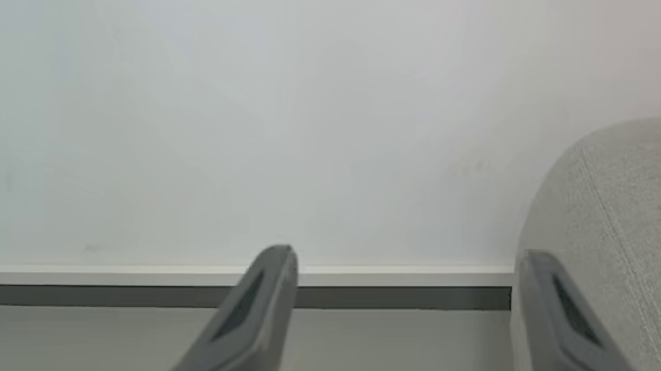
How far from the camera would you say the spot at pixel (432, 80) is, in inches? The spot at pixel (432, 80) sits about 23.7 in away.
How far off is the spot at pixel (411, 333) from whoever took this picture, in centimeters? 72.7 cm or so.
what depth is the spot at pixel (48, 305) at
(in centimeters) Roughly 86.2 cm.
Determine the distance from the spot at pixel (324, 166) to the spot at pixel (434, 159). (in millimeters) Looks like 129 mm.
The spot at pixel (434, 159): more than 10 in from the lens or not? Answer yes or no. Yes.
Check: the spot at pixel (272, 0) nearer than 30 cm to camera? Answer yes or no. No.
